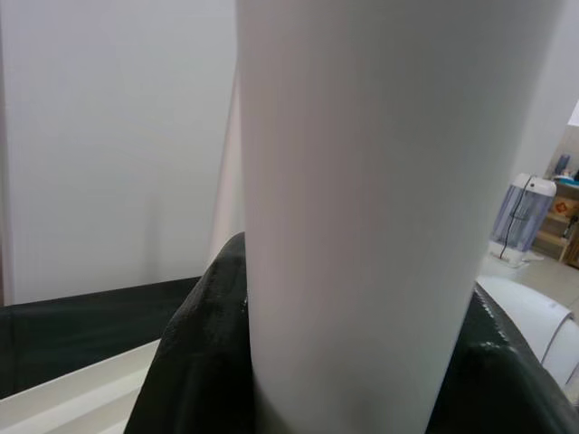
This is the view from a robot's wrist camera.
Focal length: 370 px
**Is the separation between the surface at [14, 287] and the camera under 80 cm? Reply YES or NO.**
YES

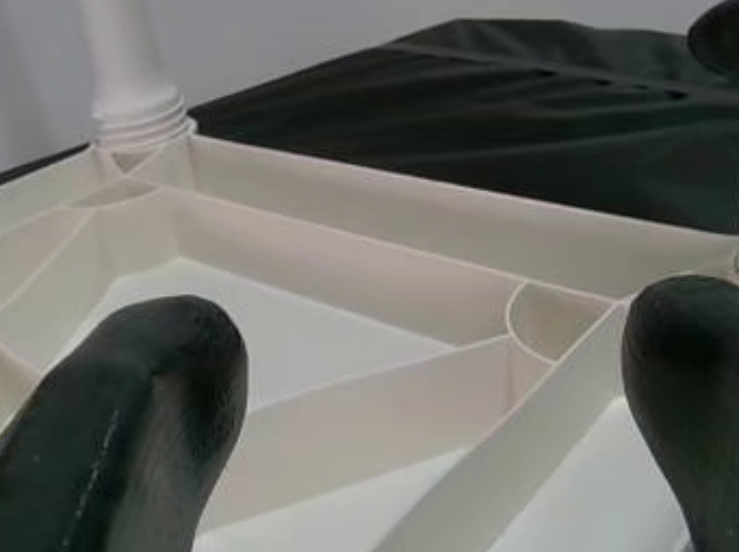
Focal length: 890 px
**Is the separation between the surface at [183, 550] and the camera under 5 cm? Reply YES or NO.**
NO

